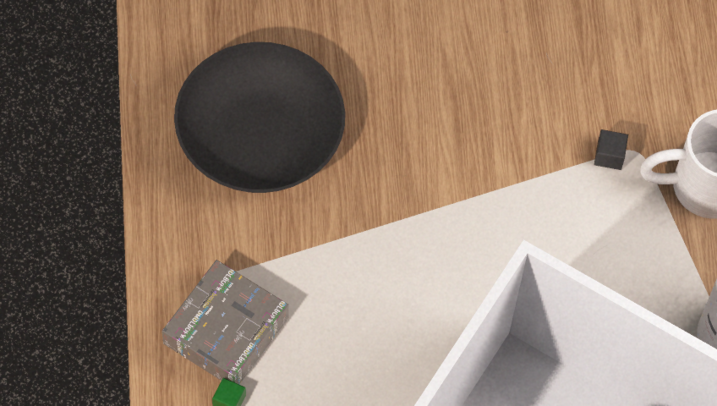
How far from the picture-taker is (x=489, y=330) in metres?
1.896

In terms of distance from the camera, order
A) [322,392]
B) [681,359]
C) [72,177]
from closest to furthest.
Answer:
[681,359] < [322,392] < [72,177]

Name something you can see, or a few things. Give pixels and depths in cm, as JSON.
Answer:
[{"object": "mug", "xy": [692, 167], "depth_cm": 201.5}, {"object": "bowl", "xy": [259, 117], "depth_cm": 209.7}]

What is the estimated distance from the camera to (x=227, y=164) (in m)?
2.073

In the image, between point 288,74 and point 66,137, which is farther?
point 66,137

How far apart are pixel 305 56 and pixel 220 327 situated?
277 millimetres

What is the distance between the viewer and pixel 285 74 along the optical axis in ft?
6.907

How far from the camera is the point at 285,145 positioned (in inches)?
82.10

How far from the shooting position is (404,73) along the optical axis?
2127 mm

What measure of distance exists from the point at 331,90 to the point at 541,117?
0.197 meters

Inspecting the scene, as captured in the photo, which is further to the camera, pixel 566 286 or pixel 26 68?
pixel 26 68

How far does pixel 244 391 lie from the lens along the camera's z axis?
196.6 centimetres

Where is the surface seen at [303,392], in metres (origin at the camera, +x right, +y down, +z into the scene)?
(-0.048, 0.164, 1.984)

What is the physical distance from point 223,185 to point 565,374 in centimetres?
34.3

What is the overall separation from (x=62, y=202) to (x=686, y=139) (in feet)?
3.931

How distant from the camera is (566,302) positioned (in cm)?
189.4

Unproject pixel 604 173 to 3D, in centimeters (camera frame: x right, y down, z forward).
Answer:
(22.3, -2.7, 208.6)

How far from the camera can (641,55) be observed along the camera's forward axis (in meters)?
2.142
